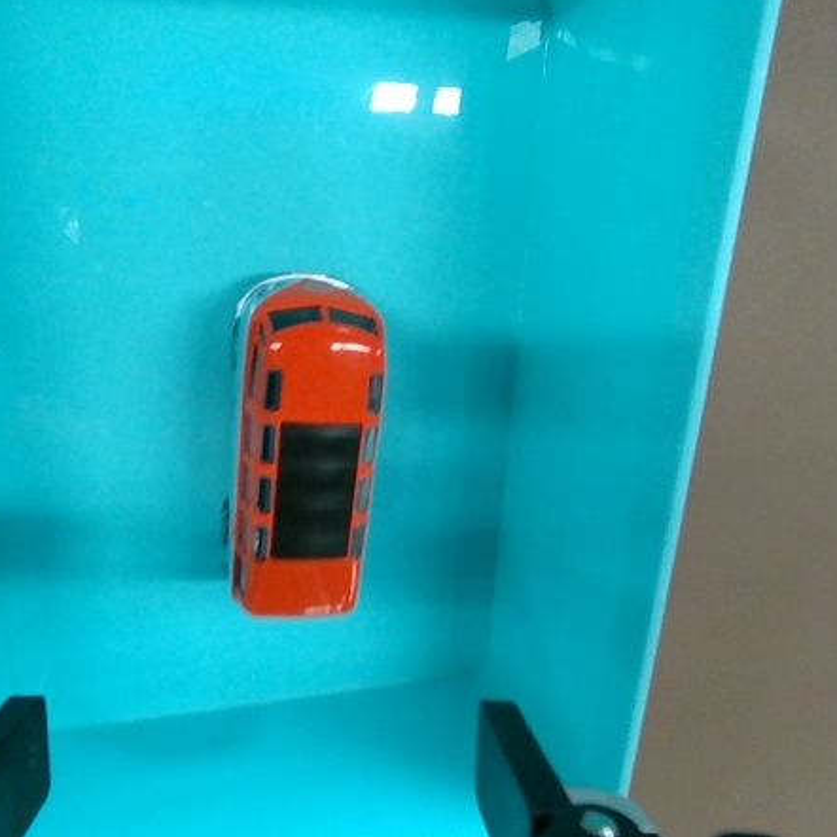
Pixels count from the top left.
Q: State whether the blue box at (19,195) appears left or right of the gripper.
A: left
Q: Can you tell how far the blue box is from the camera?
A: 249 mm
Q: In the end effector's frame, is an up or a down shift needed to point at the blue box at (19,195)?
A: up
